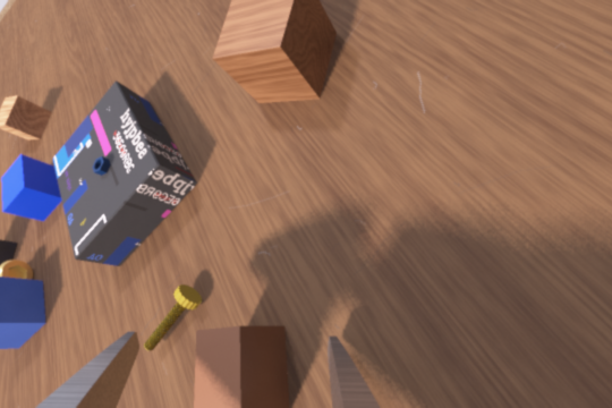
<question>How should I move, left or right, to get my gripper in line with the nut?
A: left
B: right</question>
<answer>A</answer>
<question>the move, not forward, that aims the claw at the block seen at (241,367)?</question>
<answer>0.5 centimetres to the right; 0.1 centimetres down</answer>
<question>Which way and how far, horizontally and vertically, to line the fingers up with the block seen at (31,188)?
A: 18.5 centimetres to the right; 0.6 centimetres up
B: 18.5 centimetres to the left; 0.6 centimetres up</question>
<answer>B</answer>
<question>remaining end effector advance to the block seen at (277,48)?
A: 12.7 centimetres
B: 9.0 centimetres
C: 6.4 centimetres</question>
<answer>C</answer>
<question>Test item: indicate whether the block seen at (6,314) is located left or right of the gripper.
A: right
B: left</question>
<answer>B</answer>
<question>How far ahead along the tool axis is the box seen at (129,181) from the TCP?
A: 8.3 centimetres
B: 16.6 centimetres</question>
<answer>A</answer>
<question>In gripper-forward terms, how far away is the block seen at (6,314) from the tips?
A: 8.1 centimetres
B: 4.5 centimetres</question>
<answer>A</answer>
